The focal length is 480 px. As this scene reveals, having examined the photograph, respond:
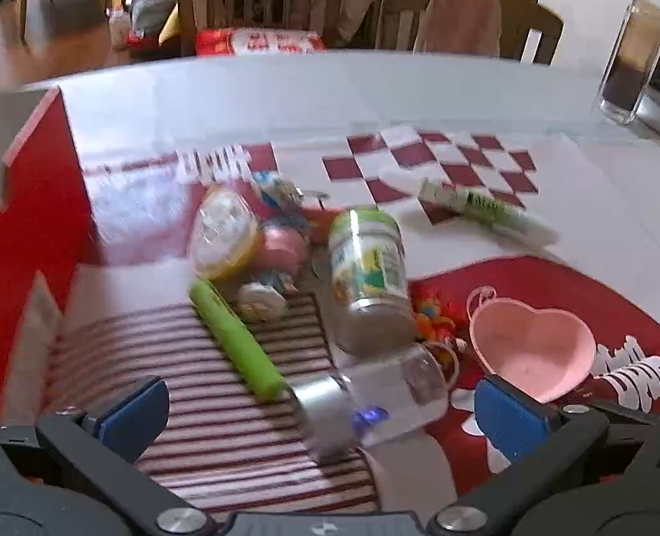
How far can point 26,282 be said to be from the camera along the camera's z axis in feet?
0.690

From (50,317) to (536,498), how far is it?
262 millimetres

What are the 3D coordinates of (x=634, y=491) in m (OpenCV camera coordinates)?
(0.047, 0.035, 0.057)

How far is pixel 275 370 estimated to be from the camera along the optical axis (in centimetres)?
24.2

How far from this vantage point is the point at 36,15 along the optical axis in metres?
2.818

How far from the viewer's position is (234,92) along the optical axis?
47.0cm

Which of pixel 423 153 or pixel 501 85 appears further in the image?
pixel 501 85

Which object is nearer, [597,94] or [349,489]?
[349,489]

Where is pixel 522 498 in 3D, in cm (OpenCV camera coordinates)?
(3.0, 3.6, 6.4)

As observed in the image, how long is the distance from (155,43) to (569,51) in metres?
2.015

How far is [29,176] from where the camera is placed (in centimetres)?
21.4

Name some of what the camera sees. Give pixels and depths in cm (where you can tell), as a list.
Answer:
- silver cap [324, 417]: 20.1 cm
- pink heart-shaped bowl [532, 345]: 26.5 cm
- green marker [239, 341]: 25.0 cm
- glass jar [634, 58]
- red open box [9, 249]: 19.4 cm
- green lid [367, 219]: 28.3 cm

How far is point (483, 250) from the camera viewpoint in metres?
0.327

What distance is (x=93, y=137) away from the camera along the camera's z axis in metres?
0.397

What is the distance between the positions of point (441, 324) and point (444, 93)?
346 mm

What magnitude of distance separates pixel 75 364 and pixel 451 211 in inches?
11.00

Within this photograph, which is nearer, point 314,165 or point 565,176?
point 314,165

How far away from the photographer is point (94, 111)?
42.9cm
